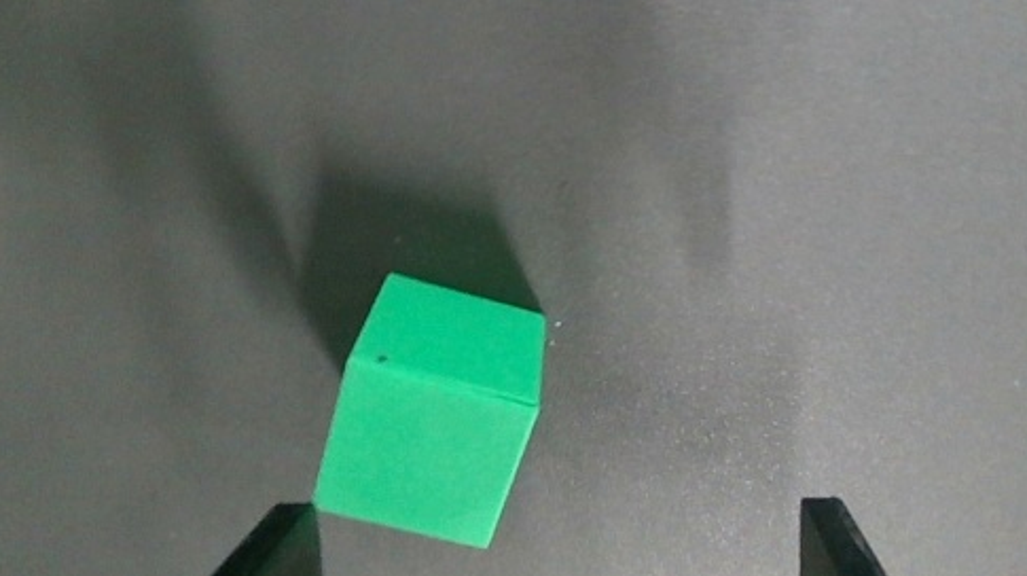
Operator: width of the green cube near (441, 392)? Round it.
Robot: 3 cm.
Operator: Depth estimate for the green cube near (441, 392), please. Round it.
Robot: 14 cm.
